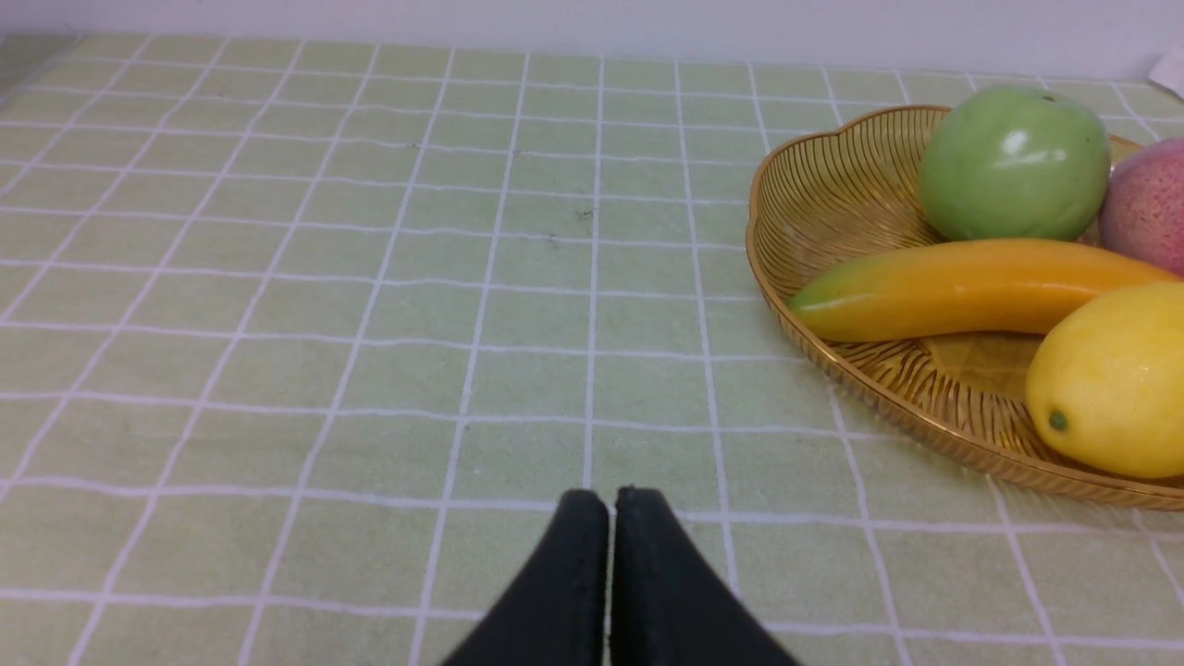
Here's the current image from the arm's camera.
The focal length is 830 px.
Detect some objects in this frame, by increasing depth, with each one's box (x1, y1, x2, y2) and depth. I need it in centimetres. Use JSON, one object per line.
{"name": "yellow lemon", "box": [1026, 282, 1184, 478], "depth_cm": 27.5}
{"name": "pink fruit", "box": [1099, 137, 1184, 277], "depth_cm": 35.7}
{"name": "green apple", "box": [919, 84, 1111, 240], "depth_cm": 36.1}
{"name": "brown woven basket", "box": [746, 105, 1184, 511], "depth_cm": 40.8}

